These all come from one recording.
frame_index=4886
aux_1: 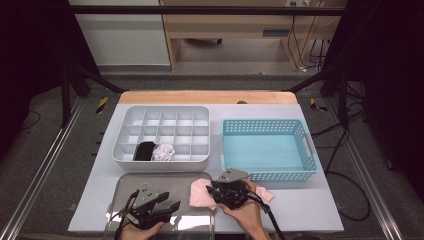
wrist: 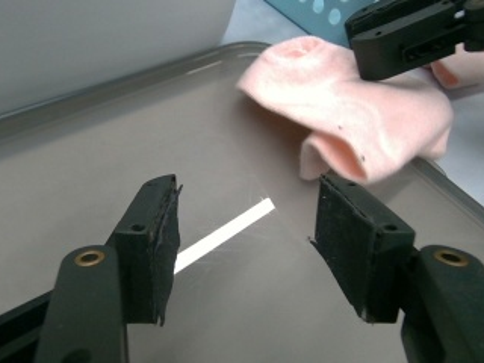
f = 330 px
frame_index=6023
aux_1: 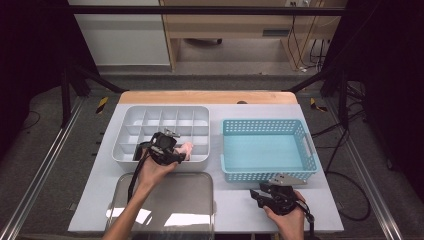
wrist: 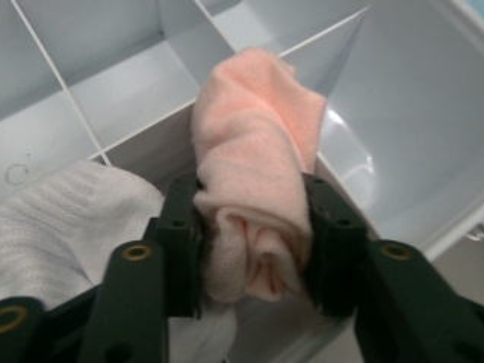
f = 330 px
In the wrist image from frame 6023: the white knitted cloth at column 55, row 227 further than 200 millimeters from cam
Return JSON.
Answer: {"value": false}
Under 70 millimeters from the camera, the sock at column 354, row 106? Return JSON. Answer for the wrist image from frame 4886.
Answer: {"value": false}
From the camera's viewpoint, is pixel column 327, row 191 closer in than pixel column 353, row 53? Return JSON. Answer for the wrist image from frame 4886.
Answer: {"value": true}
